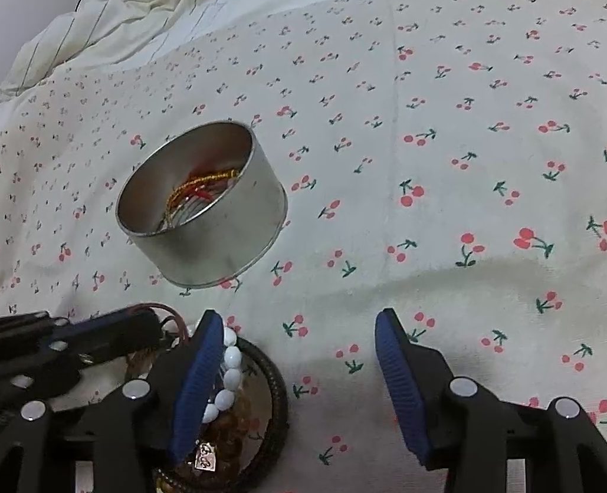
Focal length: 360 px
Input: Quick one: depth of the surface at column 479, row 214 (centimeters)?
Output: Approximately 15.4 centimeters.
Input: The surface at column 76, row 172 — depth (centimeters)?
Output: The surface at column 76, row 172 sits about 35.4 centimeters away.
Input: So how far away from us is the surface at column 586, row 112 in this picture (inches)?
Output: Estimated at 5.9 inches.
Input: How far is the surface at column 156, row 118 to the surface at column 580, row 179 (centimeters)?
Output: They're about 36.5 centimeters apart.
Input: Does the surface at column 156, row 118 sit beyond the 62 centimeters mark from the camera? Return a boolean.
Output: false
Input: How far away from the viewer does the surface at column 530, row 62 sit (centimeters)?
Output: I'd estimate 19.3 centimeters.
